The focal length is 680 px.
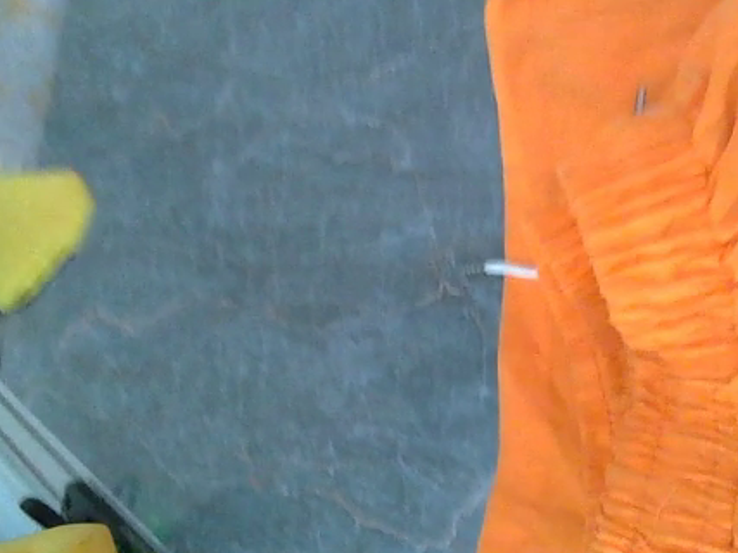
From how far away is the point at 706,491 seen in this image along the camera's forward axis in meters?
0.20

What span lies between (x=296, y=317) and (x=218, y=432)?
100 mm

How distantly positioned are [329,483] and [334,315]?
0.09m

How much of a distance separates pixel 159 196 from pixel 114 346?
0.390 feet

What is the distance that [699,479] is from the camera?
19.7cm

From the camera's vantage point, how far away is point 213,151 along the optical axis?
446mm

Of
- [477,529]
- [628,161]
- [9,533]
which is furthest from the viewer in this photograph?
[9,533]

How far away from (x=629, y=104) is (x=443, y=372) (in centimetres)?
14.7

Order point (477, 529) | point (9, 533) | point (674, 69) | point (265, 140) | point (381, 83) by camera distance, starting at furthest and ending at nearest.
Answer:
point (9, 533), point (265, 140), point (381, 83), point (477, 529), point (674, 69)

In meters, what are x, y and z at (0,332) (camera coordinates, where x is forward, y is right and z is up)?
(0.664, -0.343, -0.053)

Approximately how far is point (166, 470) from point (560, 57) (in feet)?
1.19

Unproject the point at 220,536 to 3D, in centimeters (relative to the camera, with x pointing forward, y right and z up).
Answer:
(42.4, -9.2, -16.2)

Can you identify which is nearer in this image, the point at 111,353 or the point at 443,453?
the point at 443,453

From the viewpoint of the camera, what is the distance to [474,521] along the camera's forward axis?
0.30m

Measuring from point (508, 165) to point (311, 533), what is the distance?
0.23 metres

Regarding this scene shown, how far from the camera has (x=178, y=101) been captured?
473 mm

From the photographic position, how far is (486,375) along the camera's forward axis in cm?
30.2

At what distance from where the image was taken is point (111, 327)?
51.9 cm

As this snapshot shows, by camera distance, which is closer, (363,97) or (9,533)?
(363,97)

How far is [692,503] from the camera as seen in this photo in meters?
0.20

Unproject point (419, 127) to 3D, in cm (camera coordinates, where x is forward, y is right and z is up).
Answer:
(33.6, 2.5, 7.4)

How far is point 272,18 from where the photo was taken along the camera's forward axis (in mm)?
414
